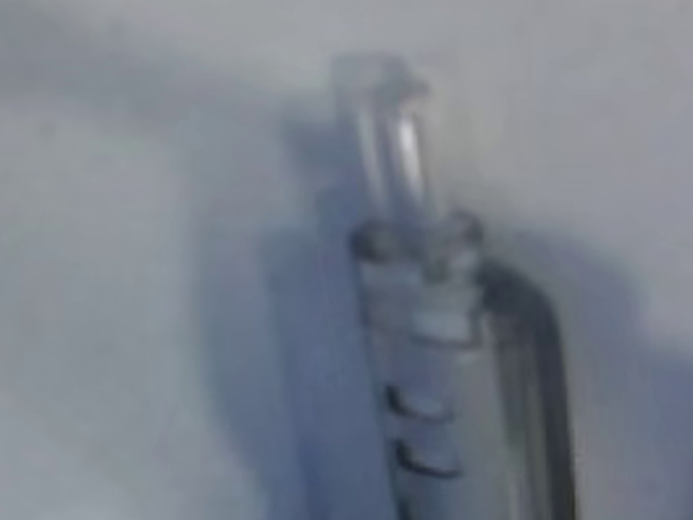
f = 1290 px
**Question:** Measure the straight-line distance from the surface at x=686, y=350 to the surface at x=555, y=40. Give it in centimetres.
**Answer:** 2.8

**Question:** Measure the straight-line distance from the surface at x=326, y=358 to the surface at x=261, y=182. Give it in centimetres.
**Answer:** 1.6

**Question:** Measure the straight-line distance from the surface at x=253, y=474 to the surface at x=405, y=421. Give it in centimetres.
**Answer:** 1.8

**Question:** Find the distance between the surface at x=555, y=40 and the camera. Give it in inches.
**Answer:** 3.9

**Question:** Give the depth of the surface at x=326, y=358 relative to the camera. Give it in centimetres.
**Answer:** 10.9

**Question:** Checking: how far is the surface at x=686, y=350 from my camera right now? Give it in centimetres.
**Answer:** 10.6

